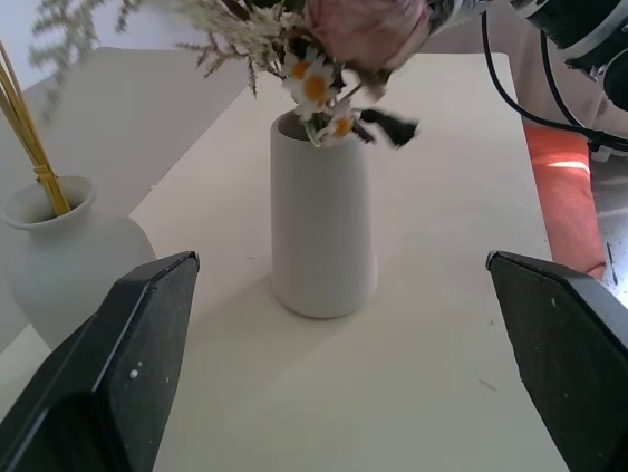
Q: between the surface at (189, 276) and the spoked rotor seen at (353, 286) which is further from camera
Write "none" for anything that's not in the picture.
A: none
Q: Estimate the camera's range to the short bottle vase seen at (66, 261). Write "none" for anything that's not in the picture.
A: around 219 mm
